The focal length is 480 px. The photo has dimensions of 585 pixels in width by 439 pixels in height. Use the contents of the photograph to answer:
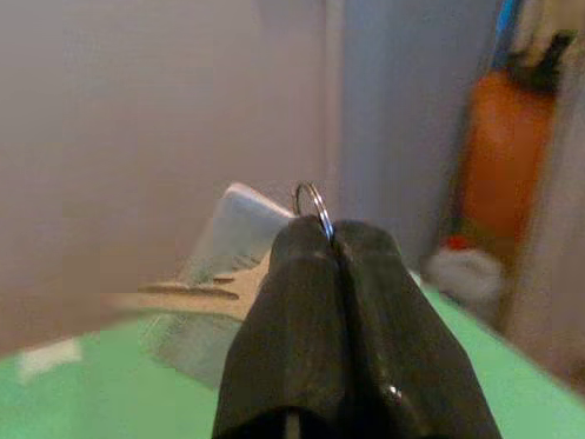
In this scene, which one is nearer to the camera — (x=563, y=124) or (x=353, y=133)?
(x=563, y=124)

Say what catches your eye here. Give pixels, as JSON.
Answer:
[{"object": "small ring", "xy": [316, 199]}]

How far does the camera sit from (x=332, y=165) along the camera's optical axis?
37.01 inches

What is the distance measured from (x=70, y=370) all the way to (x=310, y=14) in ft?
2.147

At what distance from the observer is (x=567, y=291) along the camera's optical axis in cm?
81.8

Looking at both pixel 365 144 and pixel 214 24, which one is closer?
pixel 214 24

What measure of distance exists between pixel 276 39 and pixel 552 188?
52.8 cm

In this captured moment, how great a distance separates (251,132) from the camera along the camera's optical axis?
84.4 cm

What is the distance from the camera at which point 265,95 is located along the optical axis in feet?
2.717

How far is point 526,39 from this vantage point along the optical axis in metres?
0.982

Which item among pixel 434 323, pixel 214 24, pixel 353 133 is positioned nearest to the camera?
pixel 434 323

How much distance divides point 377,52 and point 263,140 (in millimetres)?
271

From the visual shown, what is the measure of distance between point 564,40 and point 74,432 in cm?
90.9

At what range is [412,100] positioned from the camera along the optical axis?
954 millimetres

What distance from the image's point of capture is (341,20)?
0.824 meters

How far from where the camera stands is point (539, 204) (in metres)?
0.830

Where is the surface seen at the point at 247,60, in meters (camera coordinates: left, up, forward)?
(0.075, 0.266, 0.792)

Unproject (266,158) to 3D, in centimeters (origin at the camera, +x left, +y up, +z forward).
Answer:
(4.7, 11.2, 87.6)
